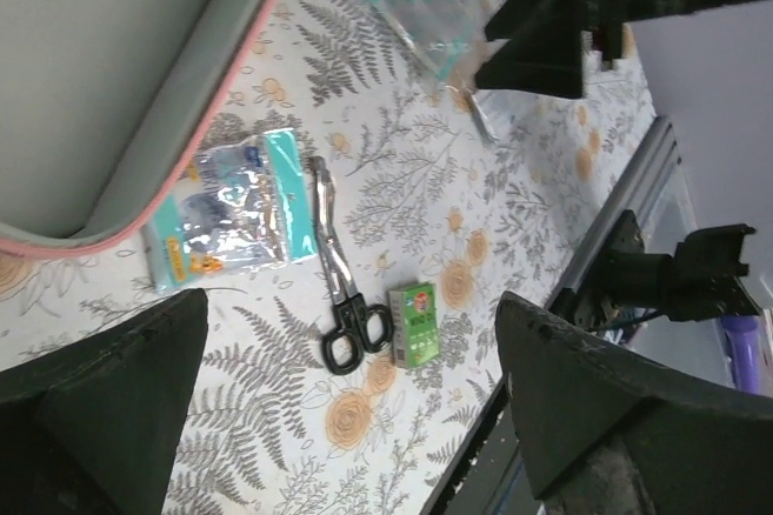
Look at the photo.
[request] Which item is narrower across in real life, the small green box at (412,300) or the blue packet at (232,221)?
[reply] small green box
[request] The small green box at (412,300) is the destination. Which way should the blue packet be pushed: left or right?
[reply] right
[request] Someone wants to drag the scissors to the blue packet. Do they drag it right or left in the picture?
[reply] left
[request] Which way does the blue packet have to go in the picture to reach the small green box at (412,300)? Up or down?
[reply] down
